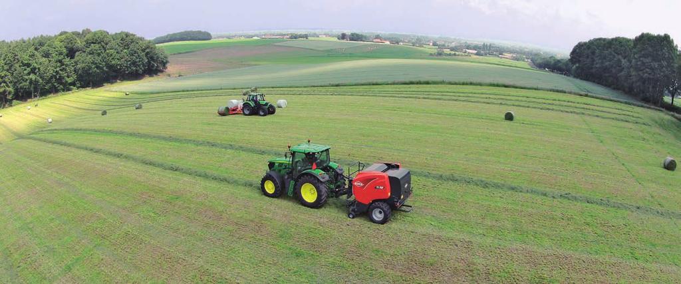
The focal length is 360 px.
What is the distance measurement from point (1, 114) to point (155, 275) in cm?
5274

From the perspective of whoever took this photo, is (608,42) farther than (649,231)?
Yes

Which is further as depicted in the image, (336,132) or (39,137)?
(39,137)

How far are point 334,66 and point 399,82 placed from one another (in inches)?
987

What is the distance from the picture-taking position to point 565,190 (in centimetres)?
1339

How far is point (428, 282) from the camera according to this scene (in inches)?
328

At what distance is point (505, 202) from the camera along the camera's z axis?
12367mm

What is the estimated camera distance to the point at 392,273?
8641 mm

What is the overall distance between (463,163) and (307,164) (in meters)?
7.70

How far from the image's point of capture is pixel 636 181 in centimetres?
1454

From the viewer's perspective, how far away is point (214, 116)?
1073 inches

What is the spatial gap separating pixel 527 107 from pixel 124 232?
27497mm

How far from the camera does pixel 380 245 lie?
32.0 ft

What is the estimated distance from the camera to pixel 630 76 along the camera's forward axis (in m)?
43.6

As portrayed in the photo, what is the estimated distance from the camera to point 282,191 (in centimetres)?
1307

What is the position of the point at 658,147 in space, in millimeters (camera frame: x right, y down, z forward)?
(17728, 297, 20078)

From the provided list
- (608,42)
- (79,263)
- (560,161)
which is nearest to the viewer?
(79,263)

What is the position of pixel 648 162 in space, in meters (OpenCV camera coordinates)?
(14.76, 0.99, 17.22)

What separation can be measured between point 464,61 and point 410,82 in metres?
44.3

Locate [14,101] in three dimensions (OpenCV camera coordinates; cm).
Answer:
(-5193, -646, 5725)

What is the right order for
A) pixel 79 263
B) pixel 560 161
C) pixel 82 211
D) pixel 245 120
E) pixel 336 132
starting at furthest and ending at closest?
pixel 245 120, pixel 336 132, pixel 560 161, pixel 82 211, pixel 79 263

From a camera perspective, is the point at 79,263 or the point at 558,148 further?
the point at 558,148

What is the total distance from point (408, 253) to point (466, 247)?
164 cm
